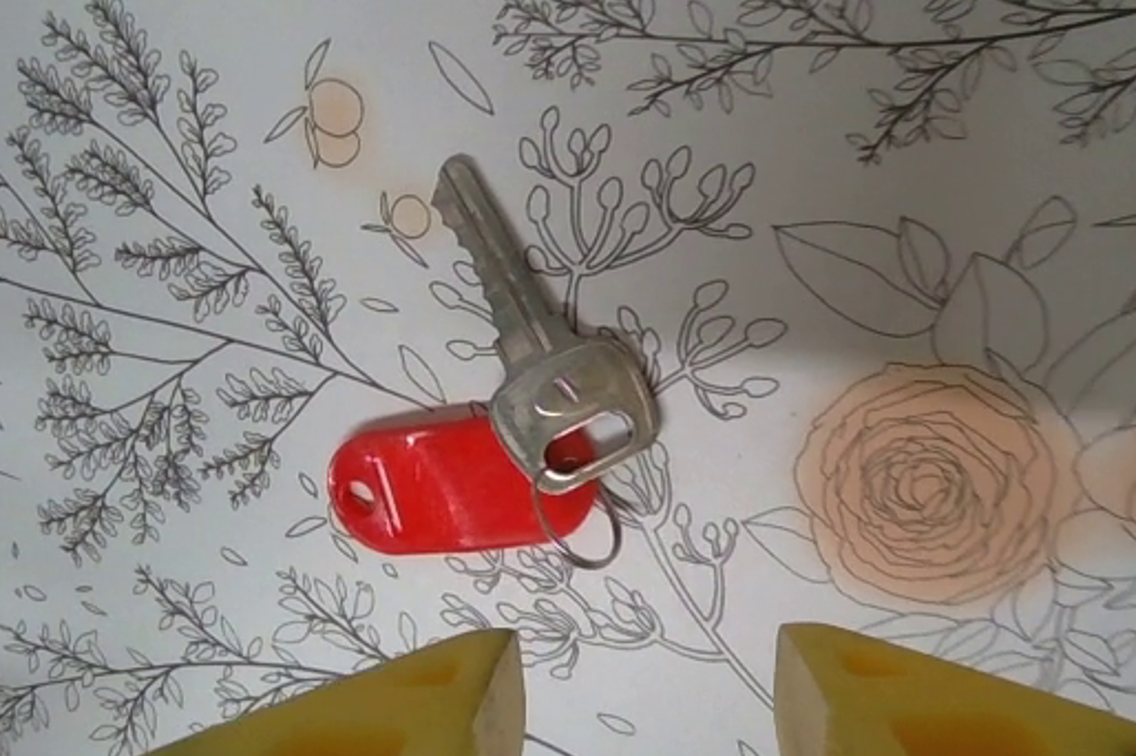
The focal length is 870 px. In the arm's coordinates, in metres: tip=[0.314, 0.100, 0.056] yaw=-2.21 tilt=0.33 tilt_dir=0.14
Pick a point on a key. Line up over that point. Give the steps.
Key: at (555, 401)
Going straight down, the gripper lands at: (711, 503)
Gap right in the image ≈ -0.024 m
Gap up in the image ≈ 0.016 m
Image right, in the arm's axes = (cos(yaw), sin(yaw)) = (cos(-2.21), sin(-2.21)) = (-0.597, -0.803)
Image up, in the arm's axes = (-sin(yaw), cos(yaw)) = (0.803, -0.597)
Move = gap right · image right + gap up · image up = -0.024 · (-0.597, -0.803) + 0.016 · (0.803, -0.597) = (0.027, 0.010) m
New position = tip + move = (0.314, 0.100) + (0.027, 0.010) = (0.341, 0.110) m
Length of the move = √(0.027² + 0.010²) = 0.029 m
Lined up already (within 0.02 m)? 0.029 ≥ 0.02, so no
